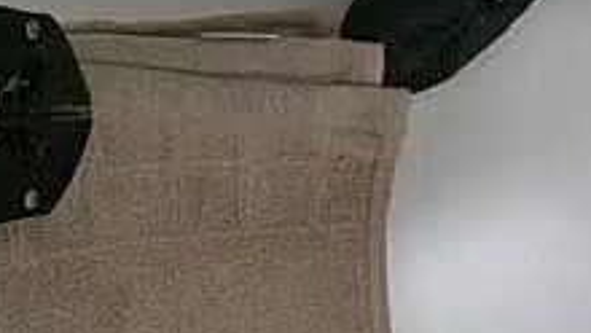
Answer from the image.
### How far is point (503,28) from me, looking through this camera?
Point (503,28) is at a depth of 9.4 inches.

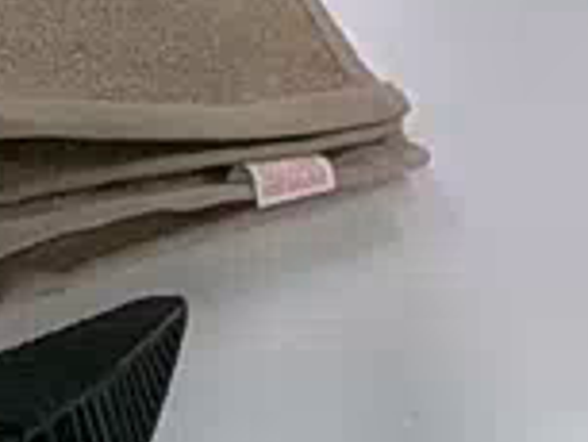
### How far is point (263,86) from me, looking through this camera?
Point (263,86) is at a depth of 12.2 inches.

